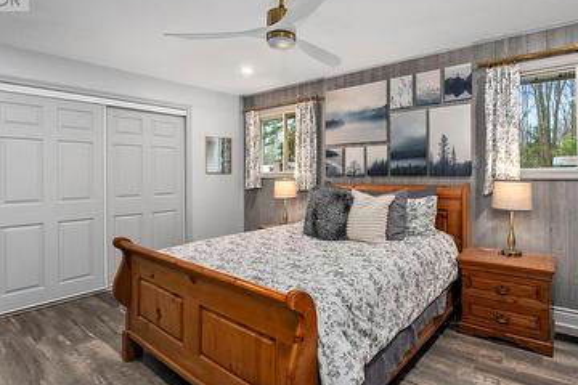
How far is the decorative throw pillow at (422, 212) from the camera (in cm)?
308.0
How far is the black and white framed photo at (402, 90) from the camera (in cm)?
378.1
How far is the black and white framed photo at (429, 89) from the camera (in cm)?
359.8
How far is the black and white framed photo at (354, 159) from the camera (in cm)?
415.2
